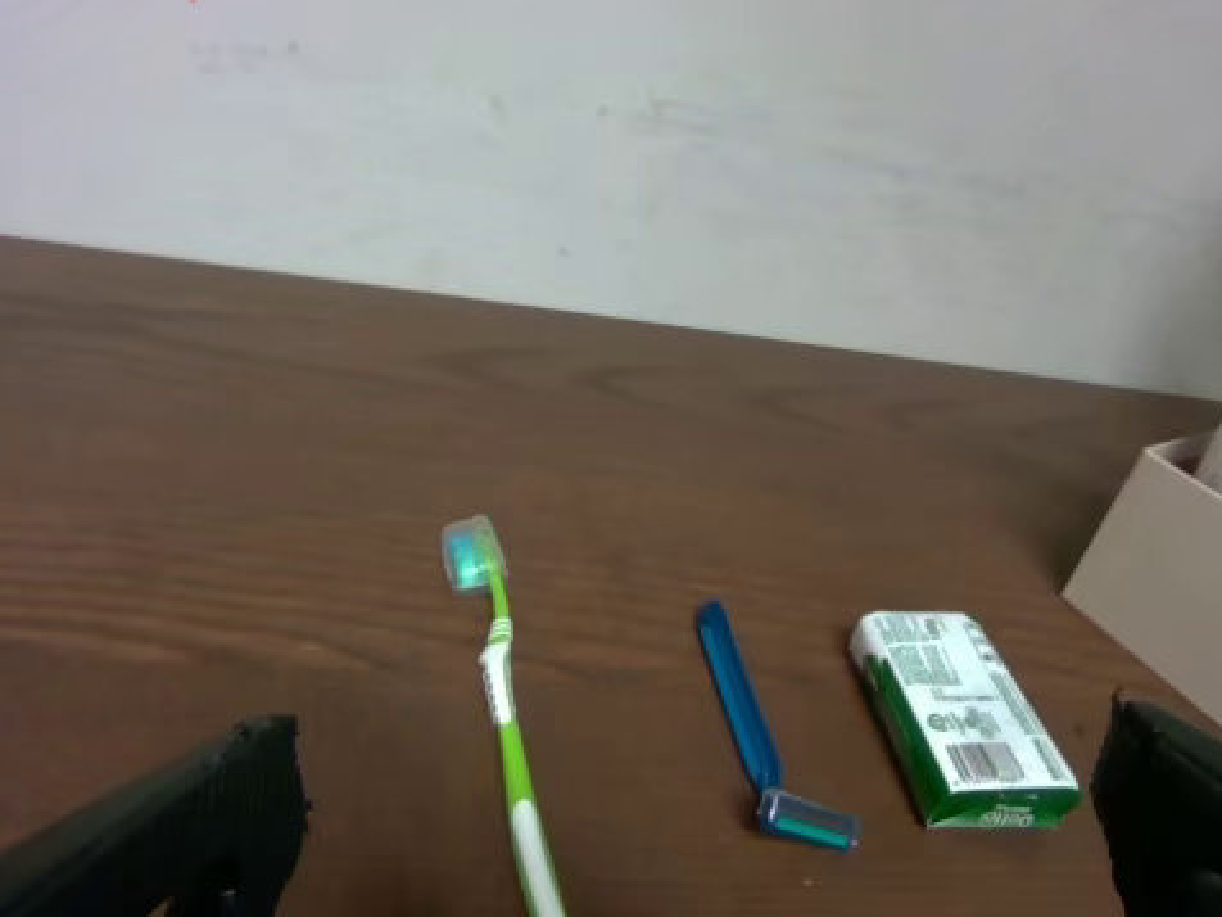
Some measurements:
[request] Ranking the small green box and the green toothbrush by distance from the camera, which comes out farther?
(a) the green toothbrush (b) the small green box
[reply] a
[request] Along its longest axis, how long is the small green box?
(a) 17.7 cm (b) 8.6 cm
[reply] b
